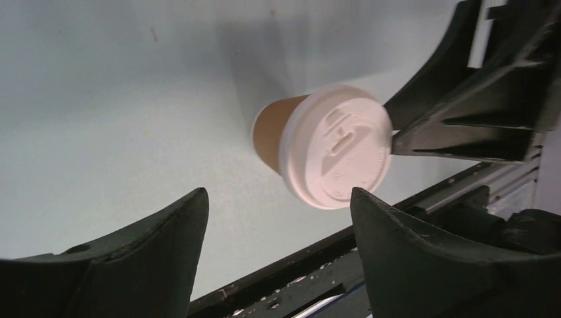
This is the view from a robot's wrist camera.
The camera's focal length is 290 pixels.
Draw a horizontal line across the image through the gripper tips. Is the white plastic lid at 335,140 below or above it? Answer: Above
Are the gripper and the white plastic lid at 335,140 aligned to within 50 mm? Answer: Yes
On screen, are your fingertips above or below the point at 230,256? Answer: Above
